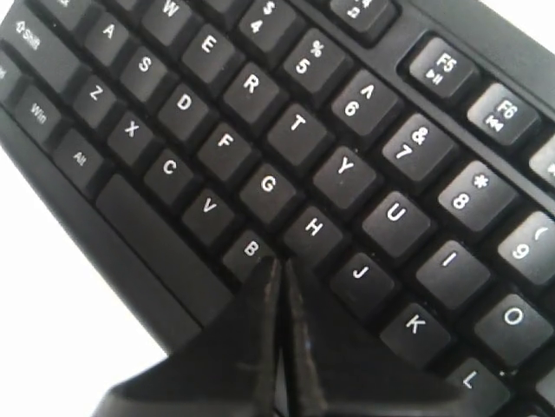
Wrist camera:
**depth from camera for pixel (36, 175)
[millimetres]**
167 mm.

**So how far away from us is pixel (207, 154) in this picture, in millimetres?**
137 mm.

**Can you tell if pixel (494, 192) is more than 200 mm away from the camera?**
No.

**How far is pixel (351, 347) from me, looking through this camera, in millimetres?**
72 mm.

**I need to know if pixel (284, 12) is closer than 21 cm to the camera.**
Yes.

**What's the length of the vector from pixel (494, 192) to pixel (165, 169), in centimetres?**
10 cm.

